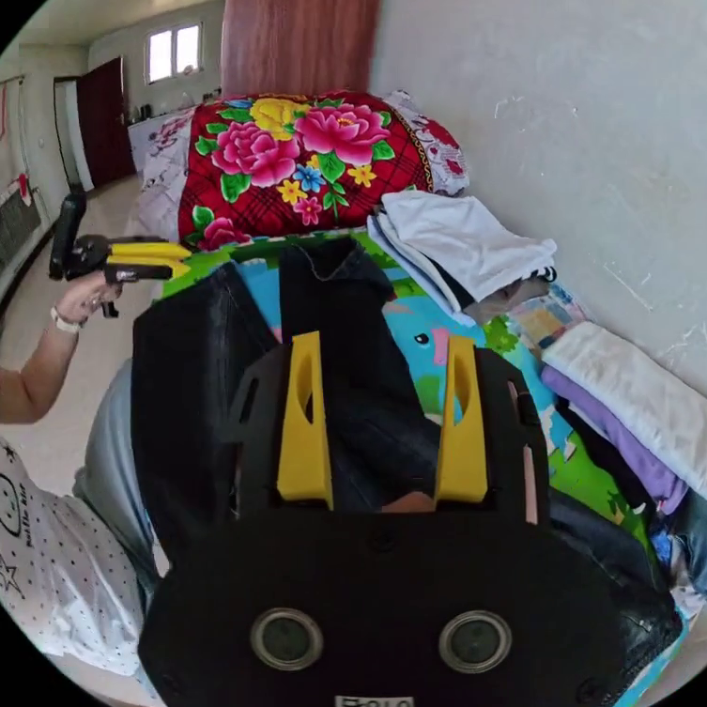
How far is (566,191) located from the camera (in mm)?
464

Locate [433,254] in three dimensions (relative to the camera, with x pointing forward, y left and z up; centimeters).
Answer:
(48.6, -15.8, 19.7)

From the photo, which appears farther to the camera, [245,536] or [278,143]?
[278,143]

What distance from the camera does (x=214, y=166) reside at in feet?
1.671

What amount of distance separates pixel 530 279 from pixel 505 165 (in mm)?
410

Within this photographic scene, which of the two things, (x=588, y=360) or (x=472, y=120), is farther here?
(x=472, y=120)

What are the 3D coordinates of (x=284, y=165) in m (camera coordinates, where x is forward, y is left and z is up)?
(0.564, 0.189, 0.474)

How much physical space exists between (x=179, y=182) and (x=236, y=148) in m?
0.172

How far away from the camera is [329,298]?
483 millimetres

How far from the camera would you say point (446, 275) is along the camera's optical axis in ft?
1.505

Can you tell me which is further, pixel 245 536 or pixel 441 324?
pixel 441 324

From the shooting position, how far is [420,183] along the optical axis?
25.55 inches

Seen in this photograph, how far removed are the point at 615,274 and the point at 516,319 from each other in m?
0.318

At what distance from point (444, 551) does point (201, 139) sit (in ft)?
2.949

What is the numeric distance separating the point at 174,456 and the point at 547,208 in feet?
3.238

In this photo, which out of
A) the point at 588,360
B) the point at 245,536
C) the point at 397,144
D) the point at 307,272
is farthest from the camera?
the point at 397,144

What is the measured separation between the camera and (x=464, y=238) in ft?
1.677

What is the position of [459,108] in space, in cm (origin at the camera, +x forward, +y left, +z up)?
(62.0, -34.8, 85.4)

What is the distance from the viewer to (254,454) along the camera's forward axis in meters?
0.070

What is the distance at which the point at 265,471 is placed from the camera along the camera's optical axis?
66mm

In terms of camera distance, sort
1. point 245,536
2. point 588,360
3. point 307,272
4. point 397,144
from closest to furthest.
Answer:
1. point 245,536
2. point 588,360
3. point 307,272
4. point 397,144

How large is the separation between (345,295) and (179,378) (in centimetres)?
32.4

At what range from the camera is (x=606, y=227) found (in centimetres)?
40.9
